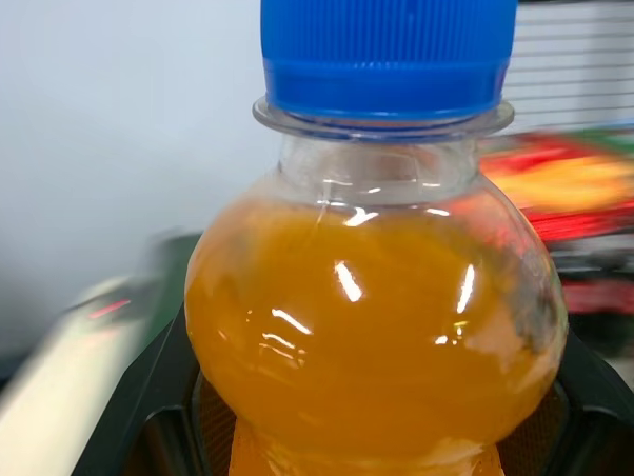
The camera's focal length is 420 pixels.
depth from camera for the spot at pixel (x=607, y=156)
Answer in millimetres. approx. 260 millimetres
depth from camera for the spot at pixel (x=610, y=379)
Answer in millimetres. approx. 64 millimetres
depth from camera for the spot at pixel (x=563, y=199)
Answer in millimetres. approx. 229 millimetres
